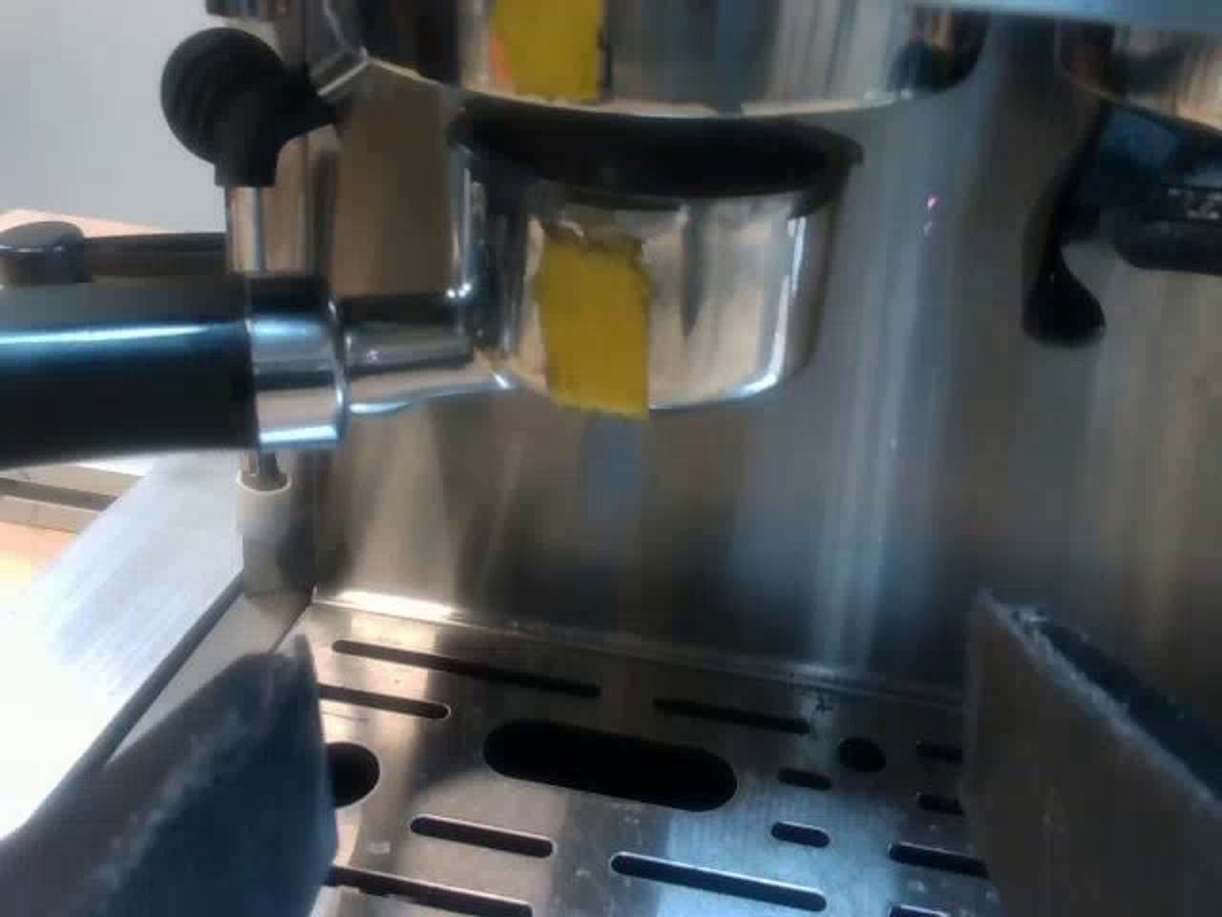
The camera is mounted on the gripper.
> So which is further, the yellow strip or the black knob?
The black knob.
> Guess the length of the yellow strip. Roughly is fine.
25 millimeters.
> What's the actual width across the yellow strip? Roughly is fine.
16 millimeters.
